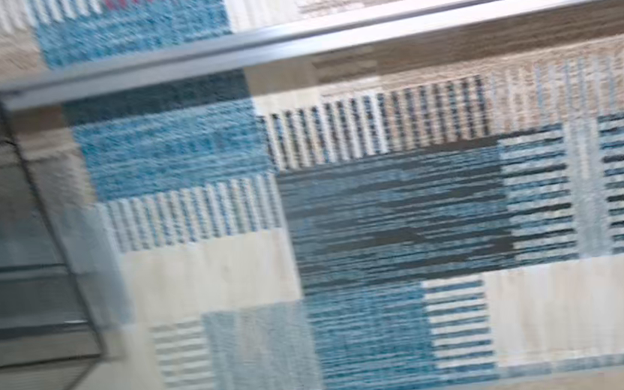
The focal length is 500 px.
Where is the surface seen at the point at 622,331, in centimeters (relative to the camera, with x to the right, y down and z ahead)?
(33.3, 14.2, 49.2)

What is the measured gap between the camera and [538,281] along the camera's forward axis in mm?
516

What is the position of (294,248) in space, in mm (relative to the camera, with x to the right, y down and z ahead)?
(-12, 55, 617)

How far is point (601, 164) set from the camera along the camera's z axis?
0.453 meters

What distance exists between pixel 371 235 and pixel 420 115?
0.460 feet

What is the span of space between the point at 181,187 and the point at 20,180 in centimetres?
18.5

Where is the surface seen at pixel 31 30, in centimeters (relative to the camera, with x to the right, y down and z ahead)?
(-28.2, -16.7, 63.5)

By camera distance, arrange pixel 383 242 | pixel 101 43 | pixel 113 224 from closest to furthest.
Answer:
pixel 383 242 < pixel 101 43 < pixel 113 224

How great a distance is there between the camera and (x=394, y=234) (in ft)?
1.857

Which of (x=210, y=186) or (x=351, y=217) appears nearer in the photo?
(x=351, y=217)

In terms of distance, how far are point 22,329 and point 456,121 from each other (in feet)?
1.912

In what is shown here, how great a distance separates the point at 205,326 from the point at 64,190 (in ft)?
0.714

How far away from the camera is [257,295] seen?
0.653 m

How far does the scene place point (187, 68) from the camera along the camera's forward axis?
54.0 centimetres

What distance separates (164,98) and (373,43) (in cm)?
26.1

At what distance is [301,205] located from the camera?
1.959ft

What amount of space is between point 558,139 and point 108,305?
56.8cm

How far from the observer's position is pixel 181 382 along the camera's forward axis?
720 millimetres

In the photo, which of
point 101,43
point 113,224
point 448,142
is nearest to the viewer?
point 448,142

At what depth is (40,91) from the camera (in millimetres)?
615

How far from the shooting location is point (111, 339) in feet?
2.416

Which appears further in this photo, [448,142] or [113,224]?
[113,224]
